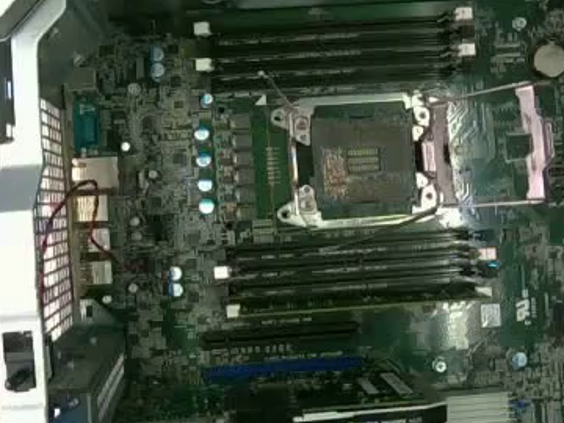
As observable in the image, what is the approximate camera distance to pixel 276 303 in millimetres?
358

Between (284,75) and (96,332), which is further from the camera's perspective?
(284,75)

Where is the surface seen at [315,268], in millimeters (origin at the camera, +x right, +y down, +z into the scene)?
(19, 32, 361)

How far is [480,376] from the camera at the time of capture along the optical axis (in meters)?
0.375

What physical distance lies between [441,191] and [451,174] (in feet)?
0.040

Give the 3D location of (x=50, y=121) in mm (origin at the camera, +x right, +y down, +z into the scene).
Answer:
(-111, -43, 287)

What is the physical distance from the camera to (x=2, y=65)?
211 millimetres

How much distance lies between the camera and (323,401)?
303mm

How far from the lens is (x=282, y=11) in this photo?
0.357 metres

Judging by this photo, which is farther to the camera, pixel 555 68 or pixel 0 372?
pixel 555 68

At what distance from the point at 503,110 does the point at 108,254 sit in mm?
243

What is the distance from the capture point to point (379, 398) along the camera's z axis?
0.987 ft

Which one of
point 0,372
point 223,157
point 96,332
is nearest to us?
point 0,372

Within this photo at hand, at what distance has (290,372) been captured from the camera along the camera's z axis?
0.352 metres

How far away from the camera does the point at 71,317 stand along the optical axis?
0.307 metres

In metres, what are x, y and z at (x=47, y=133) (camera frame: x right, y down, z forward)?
(-0.110, -0.036, 0.280)

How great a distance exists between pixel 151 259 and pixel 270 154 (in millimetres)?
91

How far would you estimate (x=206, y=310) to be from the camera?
0.356 meters

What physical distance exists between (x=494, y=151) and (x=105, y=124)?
0.227 metres

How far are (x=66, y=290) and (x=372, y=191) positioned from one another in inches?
6.98

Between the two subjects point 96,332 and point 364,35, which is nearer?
point 96,332

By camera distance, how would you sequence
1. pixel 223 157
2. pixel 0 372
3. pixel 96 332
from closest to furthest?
pixel 0 372, pixel 96 332, pixel 223 157

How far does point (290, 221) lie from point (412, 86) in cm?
10.6
